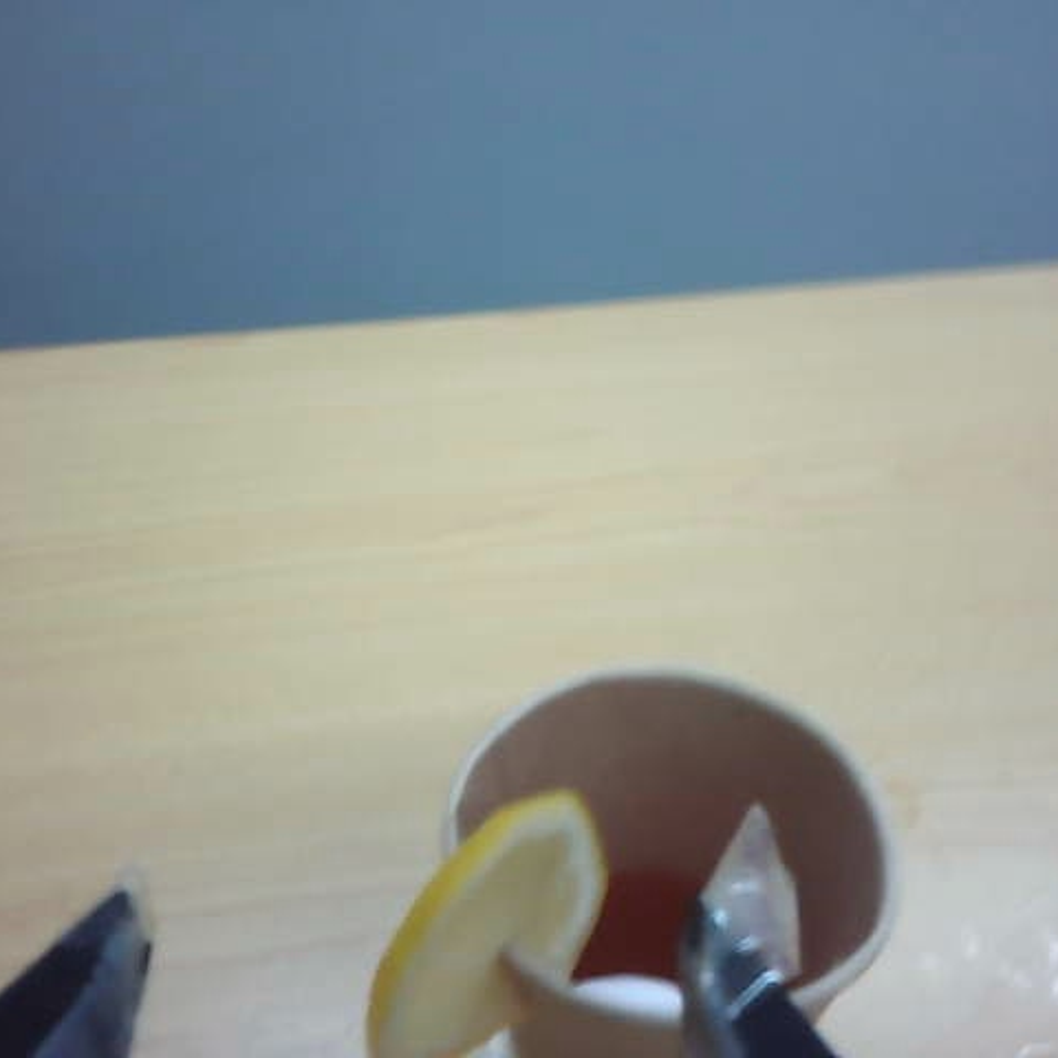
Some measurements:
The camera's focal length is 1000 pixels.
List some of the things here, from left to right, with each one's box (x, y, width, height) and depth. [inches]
1. yellow lemon slice: [368, 791, 238, 267], 5.9 in
2. white cup: [445, 668, 450, 390], 8.1 in

